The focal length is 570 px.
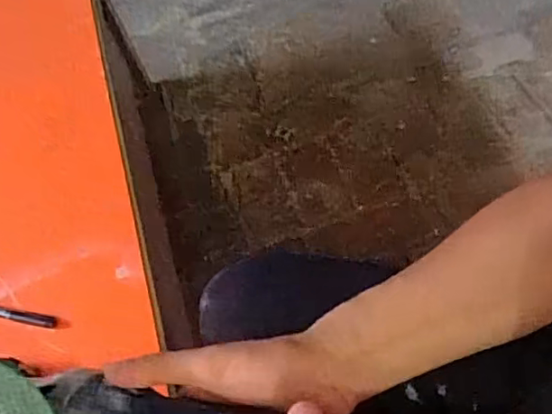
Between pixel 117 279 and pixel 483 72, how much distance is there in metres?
1.12

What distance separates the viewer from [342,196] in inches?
52.14

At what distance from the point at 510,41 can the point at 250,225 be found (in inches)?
32.25

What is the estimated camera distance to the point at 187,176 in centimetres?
133.9

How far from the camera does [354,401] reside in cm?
38.1

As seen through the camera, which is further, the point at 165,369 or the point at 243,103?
the point at 243,103

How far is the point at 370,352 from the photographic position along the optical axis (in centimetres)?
37.4

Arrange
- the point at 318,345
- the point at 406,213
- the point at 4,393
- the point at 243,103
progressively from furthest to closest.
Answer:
the point at 243,103 → the point at 406,213 → the point at 318,345 → the point at 4,393

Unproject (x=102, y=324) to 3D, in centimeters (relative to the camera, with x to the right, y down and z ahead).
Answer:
(-16.9, 11.9, 59.7)

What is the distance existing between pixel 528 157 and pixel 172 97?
33.74 inches

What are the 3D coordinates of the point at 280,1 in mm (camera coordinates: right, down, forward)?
(26, -637, 1932)

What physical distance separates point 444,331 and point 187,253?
90.3cm

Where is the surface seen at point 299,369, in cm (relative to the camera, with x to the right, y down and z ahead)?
(1.5, 10.5, 36.4)

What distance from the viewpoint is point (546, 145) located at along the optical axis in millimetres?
1255

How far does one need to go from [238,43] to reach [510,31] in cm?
73.2

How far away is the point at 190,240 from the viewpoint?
1257 mm

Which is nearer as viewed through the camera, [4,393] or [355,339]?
[4,393]

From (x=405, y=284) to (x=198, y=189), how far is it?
3.214ft

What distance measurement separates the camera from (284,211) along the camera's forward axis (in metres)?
1.31

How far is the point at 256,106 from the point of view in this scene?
5.009ft

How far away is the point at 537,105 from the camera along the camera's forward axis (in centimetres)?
133.2

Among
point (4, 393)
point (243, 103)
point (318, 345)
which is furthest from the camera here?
point (243, 103)

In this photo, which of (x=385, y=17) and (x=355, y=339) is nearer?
(x=355, y=339)
